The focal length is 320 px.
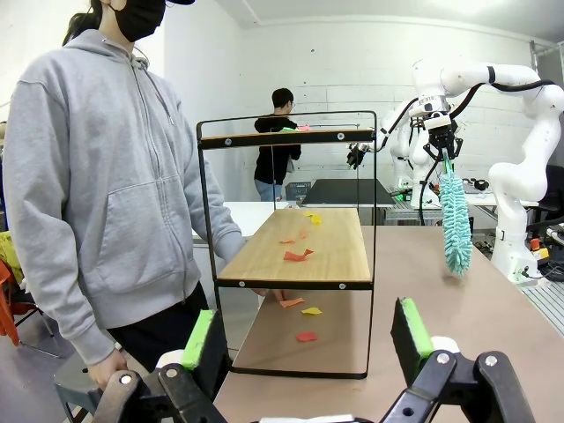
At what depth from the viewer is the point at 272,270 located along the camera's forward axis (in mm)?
417

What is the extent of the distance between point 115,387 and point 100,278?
465 mm

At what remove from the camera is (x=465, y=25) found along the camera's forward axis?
290.5 cm

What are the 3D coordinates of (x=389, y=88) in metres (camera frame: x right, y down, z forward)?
(1.230, -1.464, 3.322)

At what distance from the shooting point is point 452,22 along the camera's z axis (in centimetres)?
293.4

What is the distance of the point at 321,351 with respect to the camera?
19.18 inches

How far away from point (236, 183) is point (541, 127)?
276.9cm

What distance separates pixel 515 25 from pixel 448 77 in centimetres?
335.2

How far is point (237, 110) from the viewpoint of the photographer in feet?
11.150

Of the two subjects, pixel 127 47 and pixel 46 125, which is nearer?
pixel 46 125

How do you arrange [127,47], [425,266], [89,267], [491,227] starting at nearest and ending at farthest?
[89,267], [127,47], [425,266], [491,227]

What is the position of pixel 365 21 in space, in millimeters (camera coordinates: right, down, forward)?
(961, -2263, 3150)

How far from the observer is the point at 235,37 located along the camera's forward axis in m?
3.236

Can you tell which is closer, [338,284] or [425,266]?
[338,284]

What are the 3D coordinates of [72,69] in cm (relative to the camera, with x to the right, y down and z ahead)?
(-33.0, -23.2, 38.8)

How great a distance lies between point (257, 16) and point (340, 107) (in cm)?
144.9

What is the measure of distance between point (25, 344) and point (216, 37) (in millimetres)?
2963

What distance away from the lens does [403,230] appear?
1079mm

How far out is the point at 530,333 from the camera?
43.2 cm

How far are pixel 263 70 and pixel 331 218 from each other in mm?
3329

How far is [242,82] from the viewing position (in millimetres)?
3554

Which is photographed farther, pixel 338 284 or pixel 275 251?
pixel 275 251

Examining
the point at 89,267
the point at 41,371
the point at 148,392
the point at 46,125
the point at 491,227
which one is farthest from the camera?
the point at 491,227
